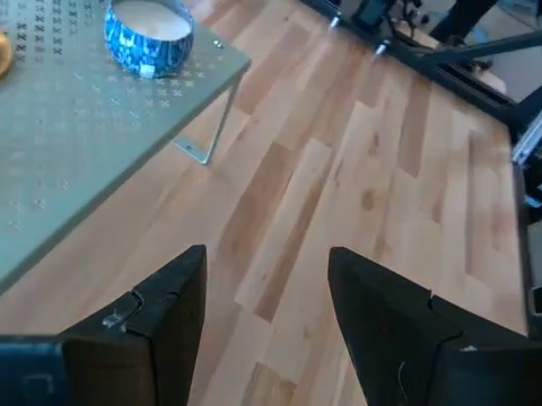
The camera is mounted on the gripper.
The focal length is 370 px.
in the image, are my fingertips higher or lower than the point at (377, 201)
lower
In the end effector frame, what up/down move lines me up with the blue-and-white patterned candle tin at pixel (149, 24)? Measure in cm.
8.8 cm up
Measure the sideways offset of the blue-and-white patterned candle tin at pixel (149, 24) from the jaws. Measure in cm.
7.0 cm left
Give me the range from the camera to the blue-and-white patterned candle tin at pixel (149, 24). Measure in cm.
roughly 24.8 cm
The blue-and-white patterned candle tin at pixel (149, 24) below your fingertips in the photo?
no
